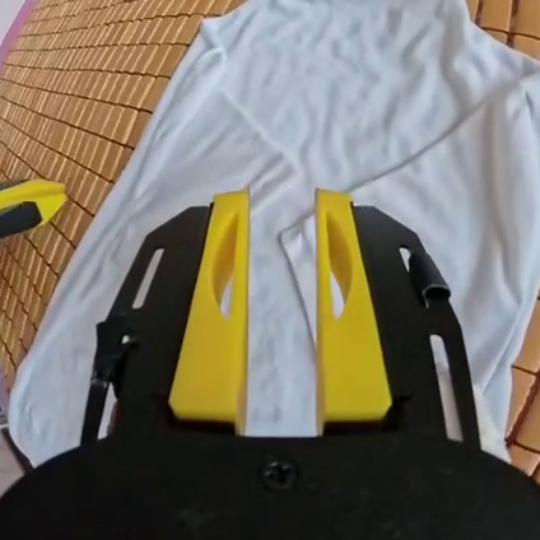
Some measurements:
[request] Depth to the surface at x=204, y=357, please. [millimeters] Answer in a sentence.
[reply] The range from the camera to the surface at x=204, y=357 is 72 millimetres.
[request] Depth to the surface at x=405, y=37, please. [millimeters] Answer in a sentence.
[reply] The range from the camera to the surface at x=405, y=37 is 204 millimetres.
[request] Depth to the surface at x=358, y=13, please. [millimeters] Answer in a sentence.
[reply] The range from the camera to the surface at x=358, y=13 is 223 millimetres.
